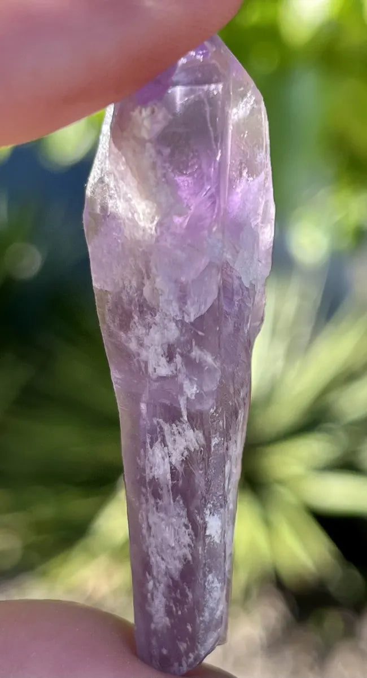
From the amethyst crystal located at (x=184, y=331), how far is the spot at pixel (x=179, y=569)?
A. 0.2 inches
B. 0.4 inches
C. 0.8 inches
C. 0.8 inches
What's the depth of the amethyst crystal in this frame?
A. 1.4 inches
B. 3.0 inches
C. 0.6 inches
B. 3.0 inches
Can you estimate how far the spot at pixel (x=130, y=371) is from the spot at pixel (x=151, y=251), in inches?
0.4 inches.
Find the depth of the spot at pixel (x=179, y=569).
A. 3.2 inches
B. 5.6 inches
A. 3.2 inches
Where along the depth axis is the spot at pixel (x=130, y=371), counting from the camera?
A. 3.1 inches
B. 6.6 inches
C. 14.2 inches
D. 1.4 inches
A. 3.1 inches
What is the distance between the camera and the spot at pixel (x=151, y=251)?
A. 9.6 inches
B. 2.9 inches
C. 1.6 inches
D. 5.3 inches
B. 2.9 inches
